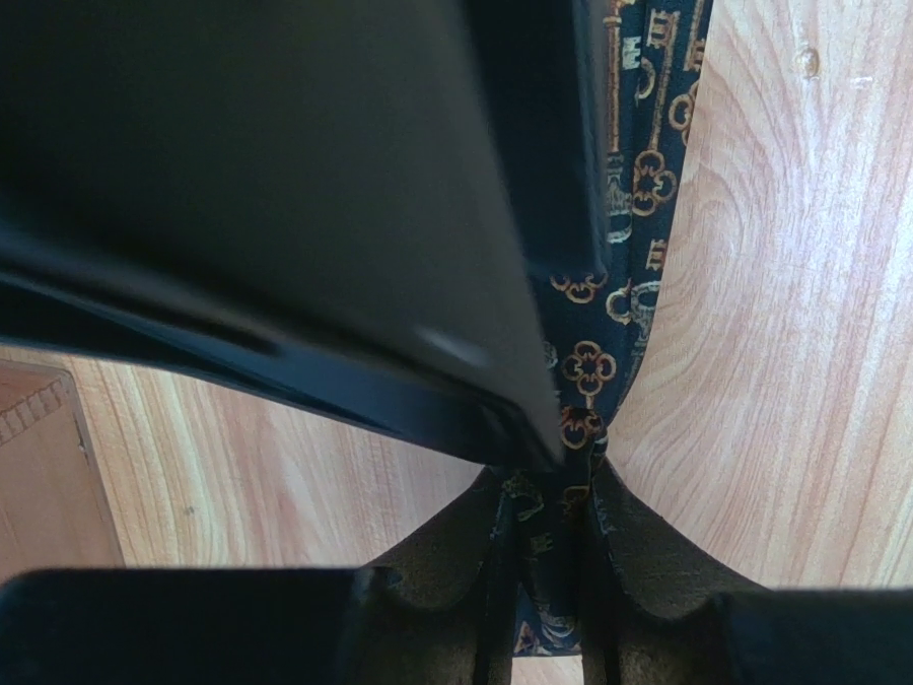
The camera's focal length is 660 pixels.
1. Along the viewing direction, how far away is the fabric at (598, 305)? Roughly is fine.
12 centimeters
